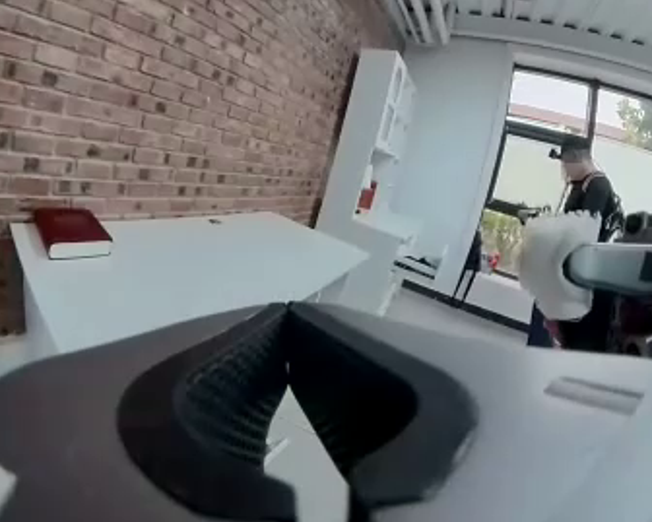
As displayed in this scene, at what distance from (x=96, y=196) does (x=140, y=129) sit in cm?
26.0

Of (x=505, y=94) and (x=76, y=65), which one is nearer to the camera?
(x=76, y=65)

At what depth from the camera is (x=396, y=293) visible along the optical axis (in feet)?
10.188

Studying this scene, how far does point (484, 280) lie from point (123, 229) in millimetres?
3184

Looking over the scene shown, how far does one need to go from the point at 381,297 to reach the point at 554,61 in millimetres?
3094

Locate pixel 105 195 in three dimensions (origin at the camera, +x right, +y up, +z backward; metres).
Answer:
(-0.686, 0.165, -0.754)

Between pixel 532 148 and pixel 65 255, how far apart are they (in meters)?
3.961

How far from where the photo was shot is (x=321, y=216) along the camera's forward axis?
206.4 centimetres

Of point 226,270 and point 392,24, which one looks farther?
point 392,24

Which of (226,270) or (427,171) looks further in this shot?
(427,171)

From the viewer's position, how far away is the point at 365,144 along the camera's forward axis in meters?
1.813

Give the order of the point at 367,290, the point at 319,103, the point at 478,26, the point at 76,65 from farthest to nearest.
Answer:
1. the point at 478,26
2. the point at 367,290
3. the point at 319,103
4. the point at 76,65

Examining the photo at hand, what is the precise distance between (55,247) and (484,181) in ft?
10.620

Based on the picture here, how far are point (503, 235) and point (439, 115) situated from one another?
152.7 centimetres

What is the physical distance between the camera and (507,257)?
10.394ft

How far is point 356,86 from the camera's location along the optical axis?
1737mm

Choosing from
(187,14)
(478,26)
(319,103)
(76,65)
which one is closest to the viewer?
(76,65)

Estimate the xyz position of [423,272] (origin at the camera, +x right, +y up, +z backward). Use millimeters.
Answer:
(608, -88, -1865)

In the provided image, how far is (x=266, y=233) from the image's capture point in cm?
125.2

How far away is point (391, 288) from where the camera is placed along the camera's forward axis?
2.167 metres

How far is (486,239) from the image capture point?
3180 millimetres

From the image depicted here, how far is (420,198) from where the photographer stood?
9.708 feet

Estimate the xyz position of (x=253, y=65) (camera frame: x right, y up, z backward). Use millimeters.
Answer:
(-301, 815, -1014)
